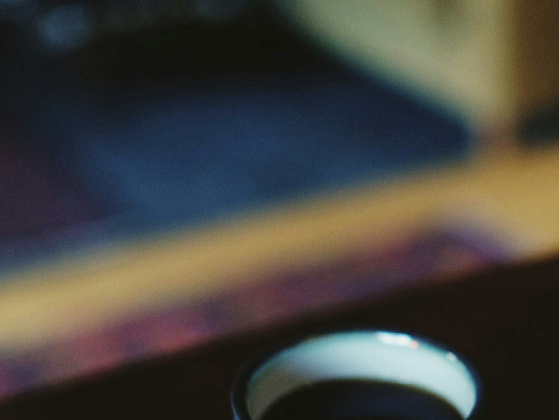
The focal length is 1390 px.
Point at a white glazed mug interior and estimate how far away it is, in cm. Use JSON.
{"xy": [362, 366], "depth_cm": 47.5}
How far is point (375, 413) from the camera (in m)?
0.47
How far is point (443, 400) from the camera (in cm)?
46.3
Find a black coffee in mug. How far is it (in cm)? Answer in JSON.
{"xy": [357, 419], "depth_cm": 46.8}
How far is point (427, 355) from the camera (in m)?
0.46
